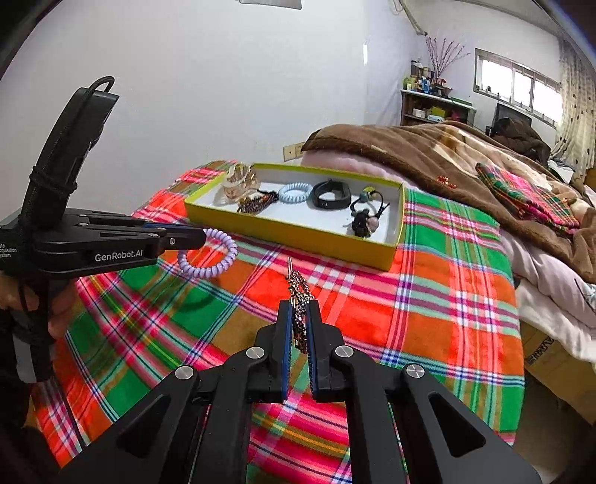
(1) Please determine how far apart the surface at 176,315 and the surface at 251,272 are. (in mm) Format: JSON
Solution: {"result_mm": 88}
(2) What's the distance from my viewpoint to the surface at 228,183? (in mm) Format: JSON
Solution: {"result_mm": 322}
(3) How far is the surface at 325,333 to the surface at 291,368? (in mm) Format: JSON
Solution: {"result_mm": 84}
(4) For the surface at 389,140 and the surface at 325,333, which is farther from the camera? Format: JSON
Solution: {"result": "surface at 389,140"}
